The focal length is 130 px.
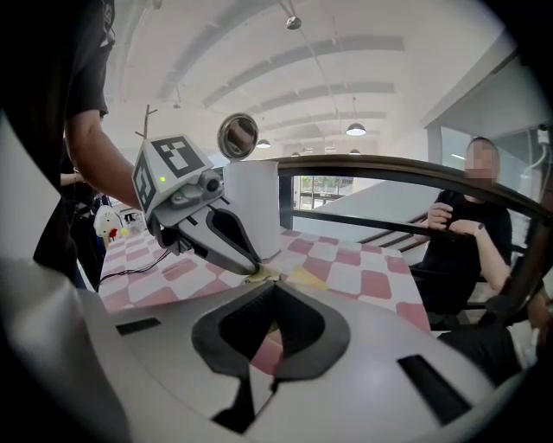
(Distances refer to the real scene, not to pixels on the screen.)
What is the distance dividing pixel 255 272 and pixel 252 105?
5.600m

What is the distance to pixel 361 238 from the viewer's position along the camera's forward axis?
177.6 centimetres

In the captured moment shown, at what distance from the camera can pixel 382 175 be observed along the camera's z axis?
0.356 metres

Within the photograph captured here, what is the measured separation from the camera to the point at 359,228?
5.810 feet

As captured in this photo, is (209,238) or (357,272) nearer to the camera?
(209,238)

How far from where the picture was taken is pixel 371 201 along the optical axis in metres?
1.600

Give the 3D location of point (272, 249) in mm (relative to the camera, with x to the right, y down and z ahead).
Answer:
(-13, 85, 337)

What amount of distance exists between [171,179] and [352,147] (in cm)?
641.0

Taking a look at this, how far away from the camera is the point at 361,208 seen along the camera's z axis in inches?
66.80

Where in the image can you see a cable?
[146,269]

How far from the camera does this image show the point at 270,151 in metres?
5.673

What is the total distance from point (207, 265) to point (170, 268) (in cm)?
10.3

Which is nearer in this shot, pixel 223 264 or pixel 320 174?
pixel 223 264

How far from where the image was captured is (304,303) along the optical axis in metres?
0.067

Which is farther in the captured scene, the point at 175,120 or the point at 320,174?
the point at 175,120

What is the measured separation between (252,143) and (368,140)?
6.246 metres

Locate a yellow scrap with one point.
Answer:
(303, 275)

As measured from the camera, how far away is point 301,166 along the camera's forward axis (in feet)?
1.617

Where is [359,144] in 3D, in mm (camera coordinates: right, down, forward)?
(3435, -3069, 4531)
